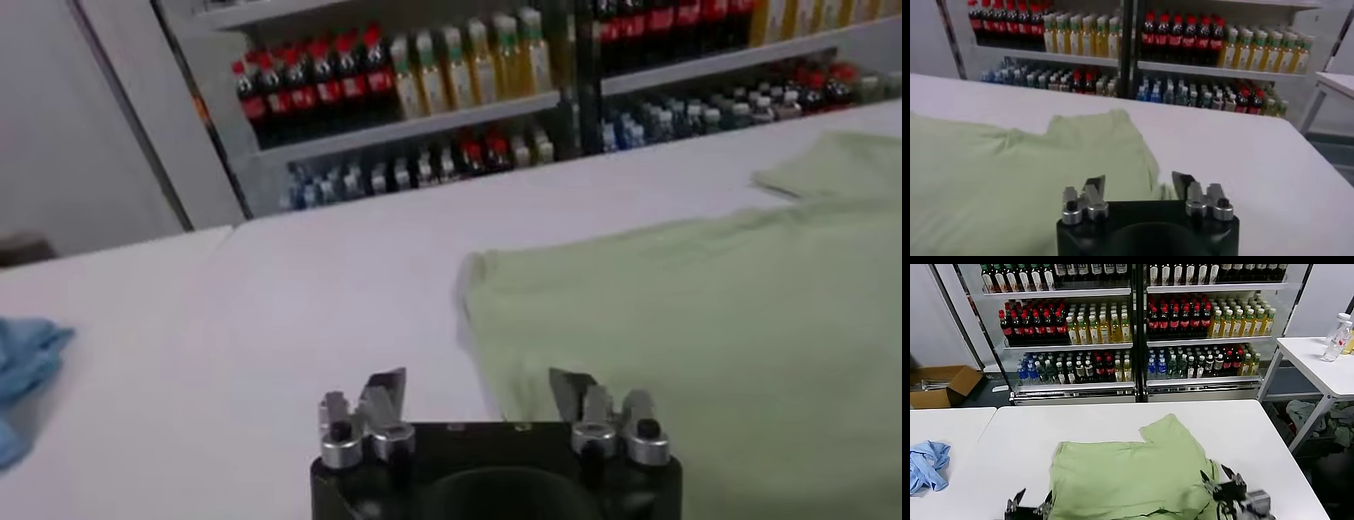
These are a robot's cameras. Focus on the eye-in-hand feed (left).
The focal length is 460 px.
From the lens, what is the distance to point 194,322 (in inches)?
18.90

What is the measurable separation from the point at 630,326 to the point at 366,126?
1.09m

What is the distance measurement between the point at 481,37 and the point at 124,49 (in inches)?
55.37

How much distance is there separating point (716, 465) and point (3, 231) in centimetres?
280.3

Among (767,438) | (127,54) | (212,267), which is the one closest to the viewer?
(767,438)

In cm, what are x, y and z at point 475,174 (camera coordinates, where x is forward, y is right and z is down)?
(137.0, 6.0, -26.5)

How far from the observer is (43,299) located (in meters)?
0.59

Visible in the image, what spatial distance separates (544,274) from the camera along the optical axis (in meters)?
0.43

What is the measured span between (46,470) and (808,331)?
0.57 meters

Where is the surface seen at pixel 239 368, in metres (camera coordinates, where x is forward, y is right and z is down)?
(0.407, -0.190, 0.091)

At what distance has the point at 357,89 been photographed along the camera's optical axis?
1.25m

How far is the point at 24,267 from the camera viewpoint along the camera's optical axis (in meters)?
0.68

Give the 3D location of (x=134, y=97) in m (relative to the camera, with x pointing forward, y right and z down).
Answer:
(1.795, -1.258, -0.649)

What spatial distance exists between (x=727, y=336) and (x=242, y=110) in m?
1.35

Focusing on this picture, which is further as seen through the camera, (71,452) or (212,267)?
(212,267)

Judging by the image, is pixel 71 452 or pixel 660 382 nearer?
pixel 660 382

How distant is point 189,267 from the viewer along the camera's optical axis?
1.909 ft

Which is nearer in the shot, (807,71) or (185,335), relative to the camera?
(185,335)

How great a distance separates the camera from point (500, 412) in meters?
0.32

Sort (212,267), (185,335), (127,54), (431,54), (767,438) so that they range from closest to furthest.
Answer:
(767,438)
(185,335)
(212,267)
(431,54)
(127,54)

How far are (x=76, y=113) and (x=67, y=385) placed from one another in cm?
191.9

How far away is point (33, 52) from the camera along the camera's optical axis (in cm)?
168.9

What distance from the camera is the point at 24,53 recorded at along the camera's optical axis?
1.69m
